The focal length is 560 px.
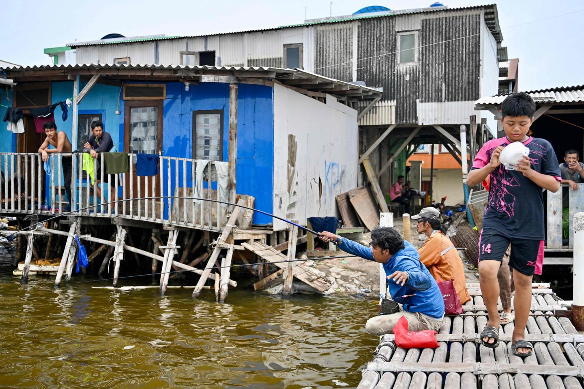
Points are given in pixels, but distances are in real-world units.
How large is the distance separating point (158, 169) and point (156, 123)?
64.6 inches

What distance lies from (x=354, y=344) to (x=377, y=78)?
10912 millimetres

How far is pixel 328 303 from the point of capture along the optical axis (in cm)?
1029

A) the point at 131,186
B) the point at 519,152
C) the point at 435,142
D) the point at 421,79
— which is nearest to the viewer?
the point at 519,152

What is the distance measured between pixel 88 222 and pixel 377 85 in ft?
30.6

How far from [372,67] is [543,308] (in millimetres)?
12109

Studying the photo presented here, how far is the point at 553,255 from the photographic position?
32.7ft

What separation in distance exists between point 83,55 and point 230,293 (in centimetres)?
1373

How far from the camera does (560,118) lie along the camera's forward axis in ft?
44.1

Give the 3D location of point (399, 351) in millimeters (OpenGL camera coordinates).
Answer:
(909, -1328, -4711)

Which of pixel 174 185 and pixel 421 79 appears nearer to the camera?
pixel 174 185

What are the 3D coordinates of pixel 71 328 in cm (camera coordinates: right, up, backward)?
(-330, -201, -831)

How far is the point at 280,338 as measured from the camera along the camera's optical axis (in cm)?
801

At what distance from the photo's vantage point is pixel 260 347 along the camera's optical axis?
7.54 m

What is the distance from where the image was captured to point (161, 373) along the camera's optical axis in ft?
21.4

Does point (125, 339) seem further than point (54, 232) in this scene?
No

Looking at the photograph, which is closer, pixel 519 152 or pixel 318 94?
pixel 519 152

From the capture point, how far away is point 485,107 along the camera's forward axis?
10609 mm

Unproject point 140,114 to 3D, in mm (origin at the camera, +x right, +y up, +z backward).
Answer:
(-3460, 1820, -12695)

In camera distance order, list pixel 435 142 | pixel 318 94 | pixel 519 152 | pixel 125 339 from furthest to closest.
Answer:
pixel 435 142 → pixel 318 94 → pixel 125 339 → pixel 519 152

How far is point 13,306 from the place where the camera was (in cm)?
973

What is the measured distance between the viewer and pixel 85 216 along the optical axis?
12.4 metres

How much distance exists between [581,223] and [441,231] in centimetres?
137
